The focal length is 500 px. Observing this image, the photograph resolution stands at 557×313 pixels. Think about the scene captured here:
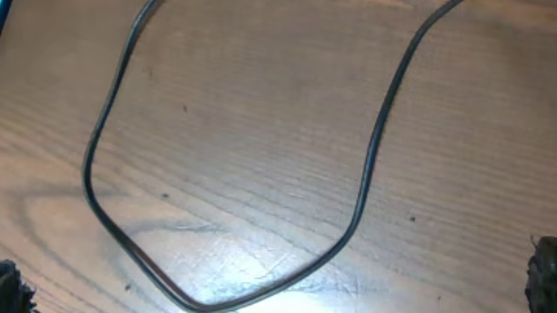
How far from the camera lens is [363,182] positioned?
0.330 metres

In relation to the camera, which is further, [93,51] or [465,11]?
[93,51]

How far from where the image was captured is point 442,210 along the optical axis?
0.319 m

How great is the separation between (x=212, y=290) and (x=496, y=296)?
18.3 cm

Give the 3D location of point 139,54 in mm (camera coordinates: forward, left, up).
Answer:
(380, 108, 79)

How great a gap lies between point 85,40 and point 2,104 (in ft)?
0.313

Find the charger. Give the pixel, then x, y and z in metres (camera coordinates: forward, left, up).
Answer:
(91, 147), at (0.388, 0.146, 0.007)

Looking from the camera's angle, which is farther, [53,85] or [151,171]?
[53,85]

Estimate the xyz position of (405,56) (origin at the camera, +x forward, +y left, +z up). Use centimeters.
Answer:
(32.5, -8.3, 6.6)

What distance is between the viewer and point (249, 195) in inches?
13.91

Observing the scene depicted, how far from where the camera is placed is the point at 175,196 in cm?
36.9

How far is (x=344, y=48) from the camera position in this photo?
0.337 metres

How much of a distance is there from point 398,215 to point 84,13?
0.289m

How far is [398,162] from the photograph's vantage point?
32.7cm

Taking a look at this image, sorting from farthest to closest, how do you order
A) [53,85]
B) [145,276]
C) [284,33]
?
[53,85] > [145,276] > [284,33]

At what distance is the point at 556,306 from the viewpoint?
0.296 ft

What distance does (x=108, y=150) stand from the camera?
1.262 feet

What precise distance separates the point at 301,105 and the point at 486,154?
0.121m
